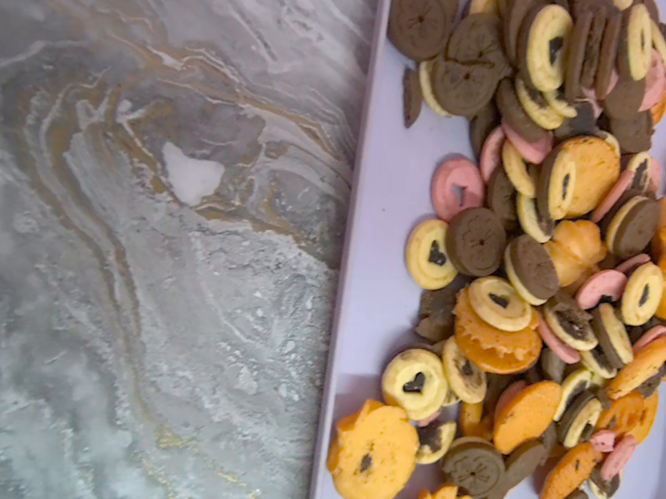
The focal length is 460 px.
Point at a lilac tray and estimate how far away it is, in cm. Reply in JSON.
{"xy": [371, 308], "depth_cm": 20.7}
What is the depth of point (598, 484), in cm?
28.2
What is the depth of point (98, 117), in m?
0.154
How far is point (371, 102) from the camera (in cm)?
18.5
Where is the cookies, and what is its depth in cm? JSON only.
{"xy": [534, 230], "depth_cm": 22.9}
